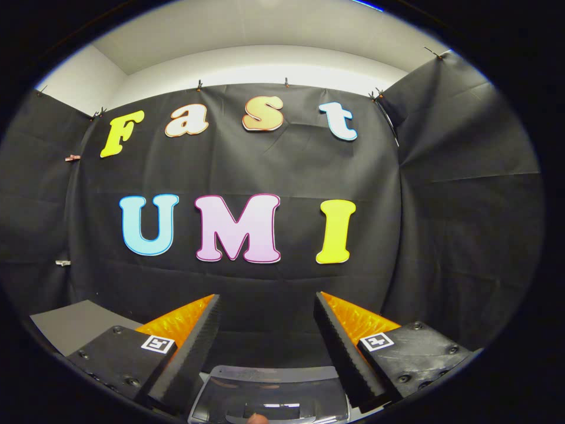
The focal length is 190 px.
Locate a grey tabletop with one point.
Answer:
(76, 330)

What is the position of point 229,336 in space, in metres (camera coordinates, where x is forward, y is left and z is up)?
(0.704, 0.237, -0.673)

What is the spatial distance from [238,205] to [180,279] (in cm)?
46.5

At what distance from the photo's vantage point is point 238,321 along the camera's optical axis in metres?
0.724

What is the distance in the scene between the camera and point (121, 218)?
0.705 m

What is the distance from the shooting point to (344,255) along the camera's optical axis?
2.627 feet

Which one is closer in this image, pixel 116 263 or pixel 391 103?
pixel 116 263

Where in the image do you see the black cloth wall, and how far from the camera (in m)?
[264,294], 0.755 m

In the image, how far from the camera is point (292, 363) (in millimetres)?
706

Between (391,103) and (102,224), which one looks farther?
(391,103)

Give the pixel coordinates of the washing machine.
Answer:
[270,394]

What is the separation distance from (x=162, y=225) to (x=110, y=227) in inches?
13.59

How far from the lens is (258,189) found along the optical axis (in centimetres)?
78.8

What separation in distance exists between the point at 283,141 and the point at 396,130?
675 mm

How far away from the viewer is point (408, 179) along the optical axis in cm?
81.7

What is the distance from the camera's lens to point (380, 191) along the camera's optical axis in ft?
2.766

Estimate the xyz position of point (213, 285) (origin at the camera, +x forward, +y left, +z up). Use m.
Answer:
(0.739, 0.295, -0.366)

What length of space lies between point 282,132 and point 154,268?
0.938 meters

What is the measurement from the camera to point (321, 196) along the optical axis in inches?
31.89
